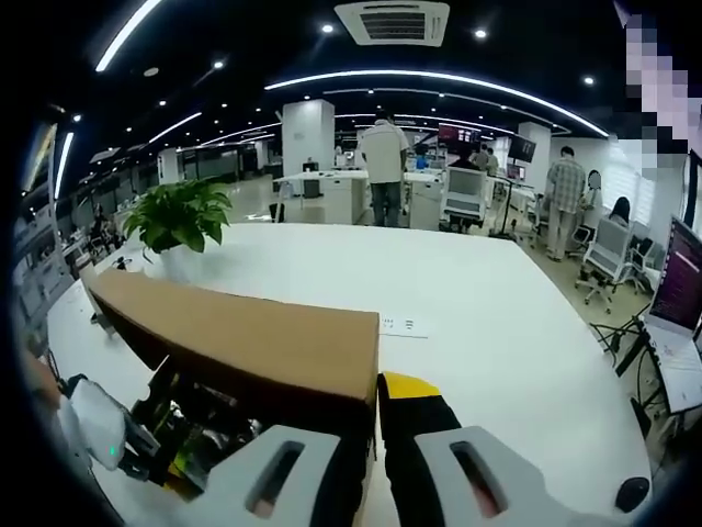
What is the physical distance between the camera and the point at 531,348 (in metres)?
0.36

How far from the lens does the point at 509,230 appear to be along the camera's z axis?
3.30m

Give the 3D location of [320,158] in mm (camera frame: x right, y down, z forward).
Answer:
(-1149, -2579, 4936)

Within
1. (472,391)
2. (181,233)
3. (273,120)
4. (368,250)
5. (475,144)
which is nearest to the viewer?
(472,391)

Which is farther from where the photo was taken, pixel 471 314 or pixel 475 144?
pixel 475 144

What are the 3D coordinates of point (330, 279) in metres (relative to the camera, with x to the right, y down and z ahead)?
(-0.100, 0.029, 0.591)

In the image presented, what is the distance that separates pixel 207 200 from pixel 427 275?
65.5cm

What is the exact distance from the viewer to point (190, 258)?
1.735ft

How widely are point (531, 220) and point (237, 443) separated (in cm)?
405.3

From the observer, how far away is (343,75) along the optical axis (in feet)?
9.42

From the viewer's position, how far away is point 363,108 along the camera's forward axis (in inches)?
199.35

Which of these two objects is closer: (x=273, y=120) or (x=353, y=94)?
(x=353, y=94)

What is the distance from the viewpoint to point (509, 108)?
12.222 feet

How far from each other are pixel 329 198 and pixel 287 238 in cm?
239.8

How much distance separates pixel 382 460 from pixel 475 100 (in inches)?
238.65

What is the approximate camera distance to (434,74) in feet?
8.88

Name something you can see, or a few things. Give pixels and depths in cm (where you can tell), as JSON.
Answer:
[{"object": "raised cardboard lid", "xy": [241, 340]}, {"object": "white tabletop", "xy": [484, 318], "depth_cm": 45.2}]

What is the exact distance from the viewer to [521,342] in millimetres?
380
